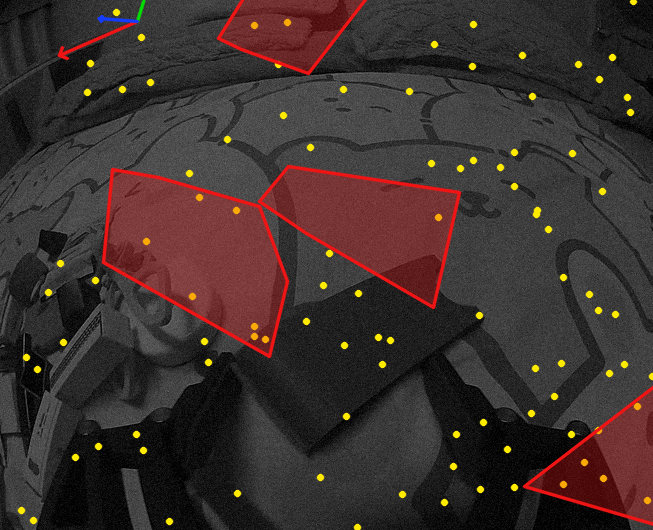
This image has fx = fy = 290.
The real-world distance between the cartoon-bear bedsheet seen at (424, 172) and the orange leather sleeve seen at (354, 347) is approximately 158 millimeters.
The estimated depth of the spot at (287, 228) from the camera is 170 millimeters.
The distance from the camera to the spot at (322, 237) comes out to 164 millimeters.
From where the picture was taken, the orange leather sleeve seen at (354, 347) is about 103 millimeters away.
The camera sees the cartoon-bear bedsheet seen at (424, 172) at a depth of 204 millimeters.
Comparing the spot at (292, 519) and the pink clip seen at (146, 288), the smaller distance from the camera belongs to the spot at (292, 519).
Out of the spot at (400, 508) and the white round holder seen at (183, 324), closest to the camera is the spot at (400, 508).
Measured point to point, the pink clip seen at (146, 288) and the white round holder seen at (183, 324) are 32 millimeters apart.
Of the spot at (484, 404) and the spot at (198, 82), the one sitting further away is the spot at (198, 82).
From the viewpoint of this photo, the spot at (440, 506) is 69 millimeters away.
